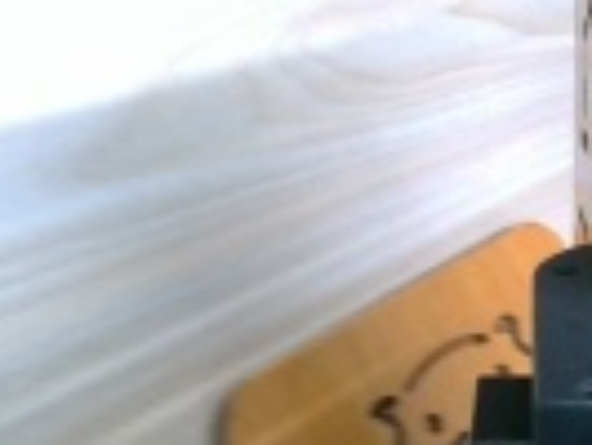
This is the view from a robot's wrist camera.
(1) How much farther off is the spot at (523, 11) than the spot at (269, 251)?
Solution: 10.2 cm
(2) I'd like the distance from the camera to the spot at (86, 162).
Solution: 25.6 cm
(3) How far is the spot at (336, 2) from the spot at (86, 162)?
Solution: 10.7 cm
(4) In this picture, how far from the camera is the spot at (51, 135)?
Solution: 25.4 cm
